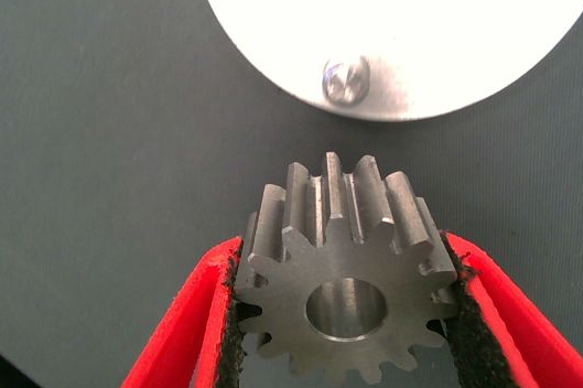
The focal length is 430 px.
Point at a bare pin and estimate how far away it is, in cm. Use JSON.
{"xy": [344, 82], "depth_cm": 15.2}
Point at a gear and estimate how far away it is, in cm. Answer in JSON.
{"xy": [344, 299], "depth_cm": 8.9}
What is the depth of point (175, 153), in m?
0.173
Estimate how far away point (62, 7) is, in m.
0.159
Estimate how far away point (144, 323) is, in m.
0.202
